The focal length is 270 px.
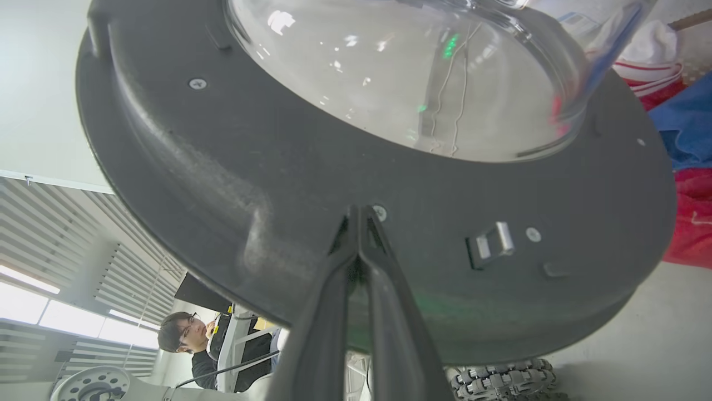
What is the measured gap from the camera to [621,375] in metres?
0.43

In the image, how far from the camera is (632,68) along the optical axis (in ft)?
1.18

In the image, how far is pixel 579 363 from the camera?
0.50 meters

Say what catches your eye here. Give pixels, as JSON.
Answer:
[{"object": "latch", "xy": [492, 242]}, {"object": "person", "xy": [186, 340]}]

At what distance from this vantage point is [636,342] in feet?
1.36
